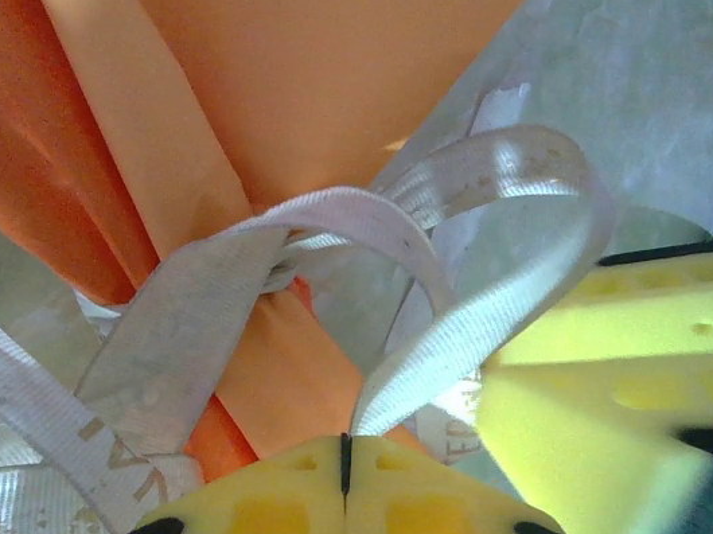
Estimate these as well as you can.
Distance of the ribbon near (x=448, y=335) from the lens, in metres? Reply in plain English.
The depth at the ribbon near (x=448, y=335) is 0.096 metres.
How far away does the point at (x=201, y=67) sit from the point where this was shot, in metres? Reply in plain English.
The point at (x=201, y=67) lies at roughly 0.094 metres from the camera.
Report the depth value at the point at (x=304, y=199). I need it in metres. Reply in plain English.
The estimated depth of the point at (x=304, y=199) from the camera is 0.097 metres.
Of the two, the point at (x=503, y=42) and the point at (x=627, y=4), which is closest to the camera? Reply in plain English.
Of the two, the point at (x=503, y=42) and the point at (x=627, y=4), the one nearest the camera is the point at (x=503, y=42).
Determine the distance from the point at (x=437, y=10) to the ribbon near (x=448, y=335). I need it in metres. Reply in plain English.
A string stretched from the point at (x=437, y=10) to the ribbon near (x=448, y=335) would measure 0.061 metres.
